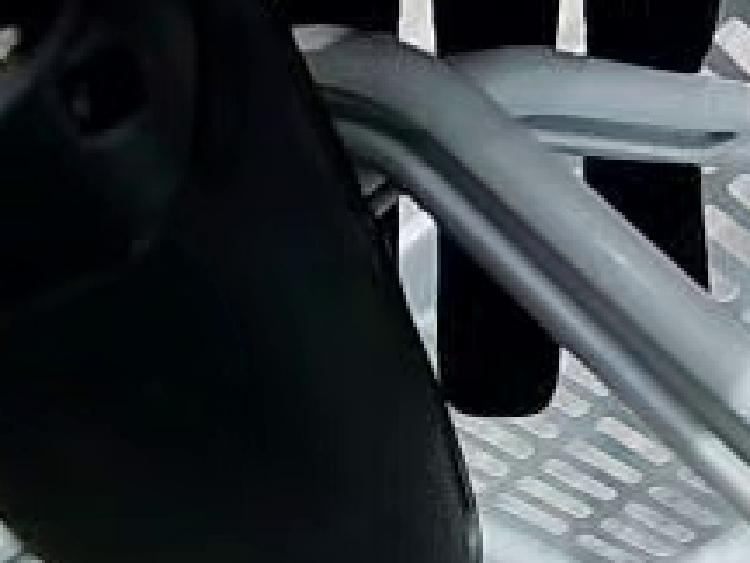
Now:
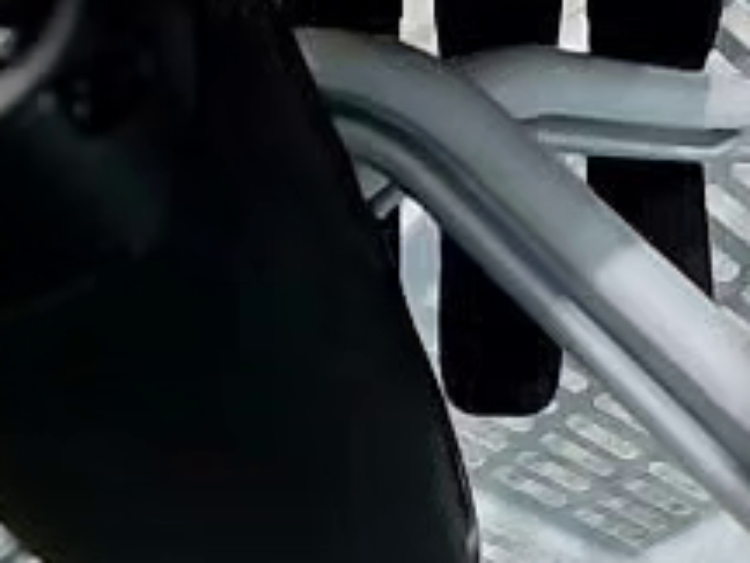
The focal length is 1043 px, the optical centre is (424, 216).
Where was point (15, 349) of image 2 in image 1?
on the gripper
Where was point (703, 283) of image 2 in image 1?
on the gripper
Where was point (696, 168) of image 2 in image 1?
on the gripper
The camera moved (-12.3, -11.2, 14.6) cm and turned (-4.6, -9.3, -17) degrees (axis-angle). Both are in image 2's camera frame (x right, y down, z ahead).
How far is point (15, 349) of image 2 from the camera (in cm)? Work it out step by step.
In image 1: it moves with the camera, so can't triangulate
Estimated depth ≈ 5.7 cm
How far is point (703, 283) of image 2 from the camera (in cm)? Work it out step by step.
In image 1: it moves with the camera, so can't triangulate
Estimated depth ≈ 11.2 cm
